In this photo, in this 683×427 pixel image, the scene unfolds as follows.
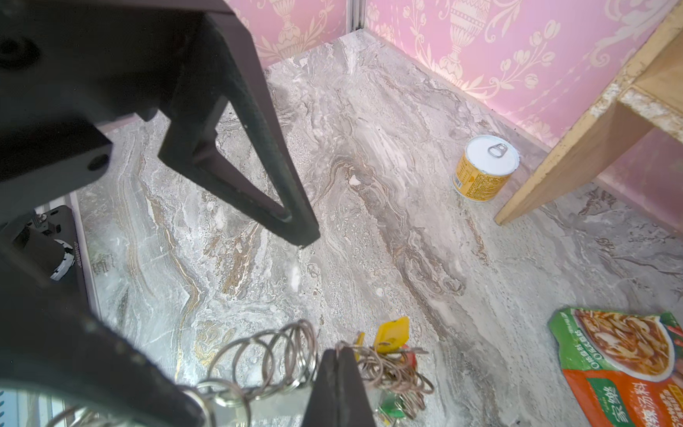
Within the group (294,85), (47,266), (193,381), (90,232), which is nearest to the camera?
(193,381)

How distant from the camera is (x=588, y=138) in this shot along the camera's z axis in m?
0.27

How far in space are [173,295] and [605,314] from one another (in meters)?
0.54

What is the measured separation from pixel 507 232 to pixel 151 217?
1.782ft

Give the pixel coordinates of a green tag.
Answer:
[391, 406]

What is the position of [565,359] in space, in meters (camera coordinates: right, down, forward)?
(0.253, 0.155, 0.303)

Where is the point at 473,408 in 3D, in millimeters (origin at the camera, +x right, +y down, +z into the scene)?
(141, 195, 284)

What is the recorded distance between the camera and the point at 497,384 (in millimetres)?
295

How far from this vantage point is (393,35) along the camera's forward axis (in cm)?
68.4

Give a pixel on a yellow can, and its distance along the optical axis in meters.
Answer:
(485, 169), 0.373 meters

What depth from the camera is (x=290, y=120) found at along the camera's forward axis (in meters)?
0.52

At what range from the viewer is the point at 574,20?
39.3cm

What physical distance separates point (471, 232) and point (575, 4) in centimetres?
34.3

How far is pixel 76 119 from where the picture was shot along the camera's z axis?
8.0cm

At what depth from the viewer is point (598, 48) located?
0.39m

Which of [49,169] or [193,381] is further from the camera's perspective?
[193,381]

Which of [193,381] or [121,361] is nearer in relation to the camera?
[121,361]

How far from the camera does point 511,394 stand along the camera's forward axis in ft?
0.95

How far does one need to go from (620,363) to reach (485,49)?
503mm
